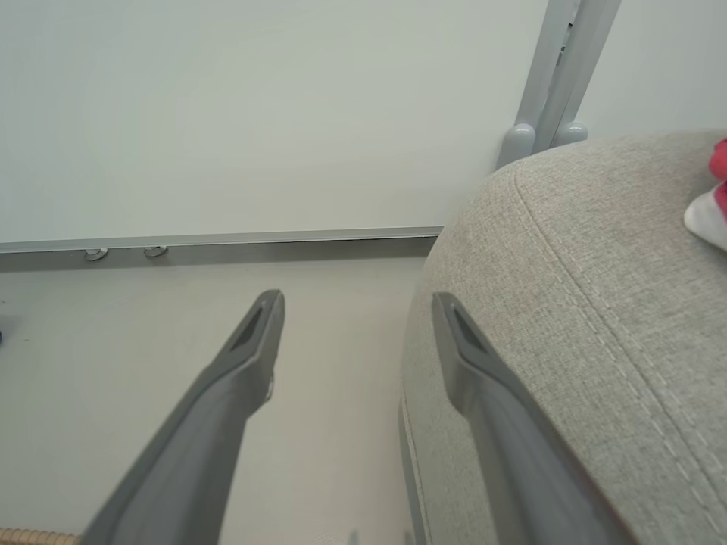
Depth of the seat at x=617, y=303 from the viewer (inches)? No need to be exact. 6
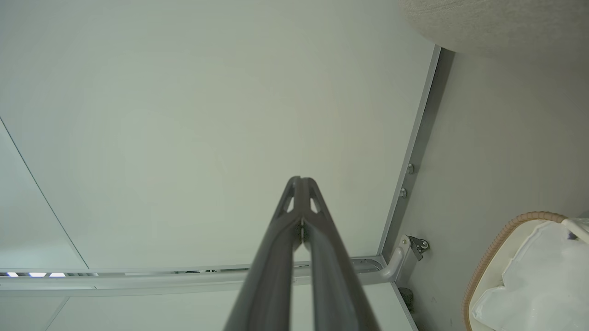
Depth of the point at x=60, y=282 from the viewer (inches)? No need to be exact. 28
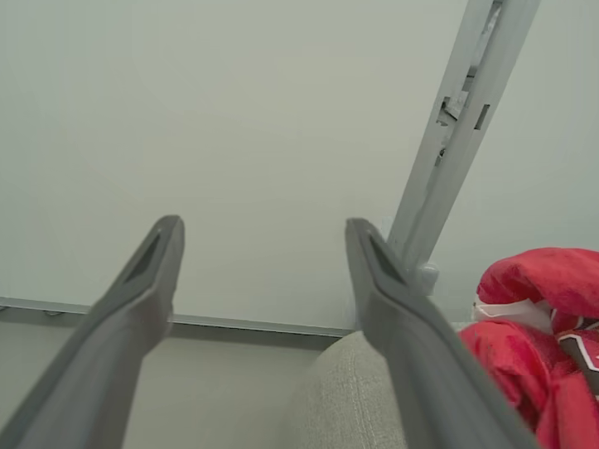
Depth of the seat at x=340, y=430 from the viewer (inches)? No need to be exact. 13
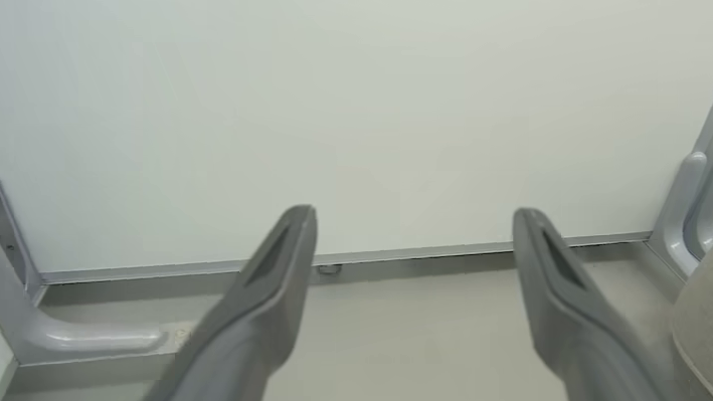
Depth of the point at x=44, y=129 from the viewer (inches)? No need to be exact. 22
